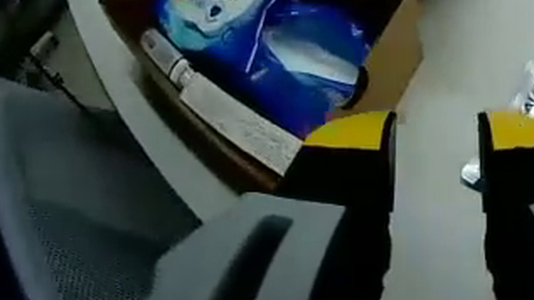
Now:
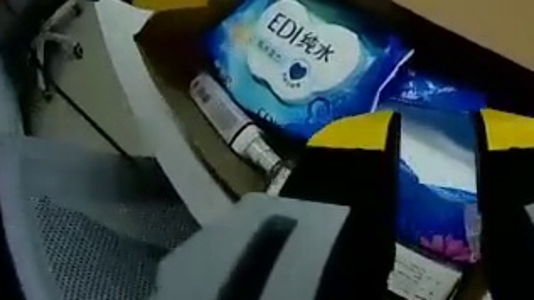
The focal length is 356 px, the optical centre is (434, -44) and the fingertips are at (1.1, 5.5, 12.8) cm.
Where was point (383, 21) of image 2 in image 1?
out of view
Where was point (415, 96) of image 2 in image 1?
[294, 15]
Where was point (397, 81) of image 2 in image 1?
[281, 3]
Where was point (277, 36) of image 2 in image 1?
out of view
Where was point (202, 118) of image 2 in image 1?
[148, 60]
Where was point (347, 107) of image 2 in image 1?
[246, 29]
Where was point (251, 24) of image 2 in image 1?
out of view
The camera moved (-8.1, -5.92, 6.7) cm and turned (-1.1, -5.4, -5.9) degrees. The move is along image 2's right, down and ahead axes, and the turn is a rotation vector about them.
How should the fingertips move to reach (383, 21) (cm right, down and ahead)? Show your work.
Same point in image 1: out of view, so can't triangulate
Depth ≈ 24.6 cm
Right of the camera = (x - centre x) · depth / focal length = (383 - 434) · 24.6 / 356 = -3.5 cm
Down from the camera = (y - centre y) · depth / focal length = (21 - (-44)) · 24.6 / 356 = 4.5 cm
From the fingertips = (right, down, depth) - fingertips = (-3.5, 4.5, 24.6) - (1.1, 5.5, 12.8) = (-4.6, -1.0, 11.8) cm
Between the fingers? no
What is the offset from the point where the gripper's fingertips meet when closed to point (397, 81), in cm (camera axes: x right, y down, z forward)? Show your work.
Same point in image 1: (281, 3)
Lens distortion: large, but it mostly cancels out here
Corrected for the turn = (281, 3) rotated by (1.1, 5.4, 5.9) degrees = (316, -19)
Disparity in y = -19 - 81 = -100 px
Pixels from centre = -19 - (-44) = 25 px
Depth = (focal length · move down - pixels from centre · move ahead) / disparity = (356 · (-5.92) - 25 · 6.7) / (-100) = (-2107.52 - 167.5) / (-100) = -2275.02 / (-100) = 22.8 cm
Right of the camera ≈ -2.5 cm
Down from the camera ≈ 8.4 cm
From the fingertips = (right, down, depth) - fingertips = (-2.5, 8.4, 22.8) - (1.1, 5.5, 12.8) = (-3.6, 2.9, 10.0) cm
Between the fingers? no
